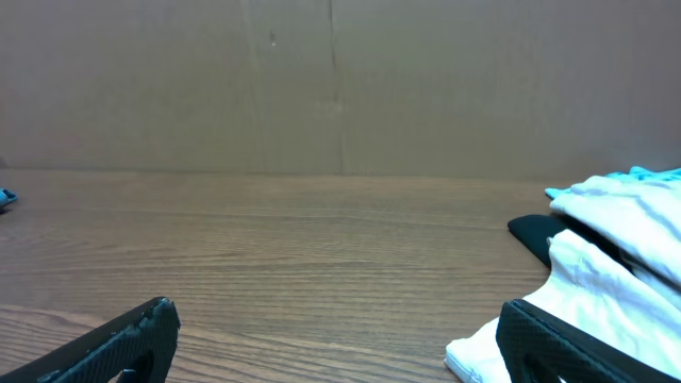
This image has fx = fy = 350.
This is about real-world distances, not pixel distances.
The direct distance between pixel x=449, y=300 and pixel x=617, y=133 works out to 0.418 meters.
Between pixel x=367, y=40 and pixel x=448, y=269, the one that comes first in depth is pixel x=448, y=269.
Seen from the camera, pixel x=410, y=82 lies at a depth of 0.550 meters.
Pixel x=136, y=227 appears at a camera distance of 0.518 meters.
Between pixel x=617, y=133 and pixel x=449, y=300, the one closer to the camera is pixel x=449, y=300.
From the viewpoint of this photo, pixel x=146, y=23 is 0.588 meters away.
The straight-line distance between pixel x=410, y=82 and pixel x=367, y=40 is 0.093 meters.
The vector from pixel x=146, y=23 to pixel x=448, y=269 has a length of 0.621 meters.
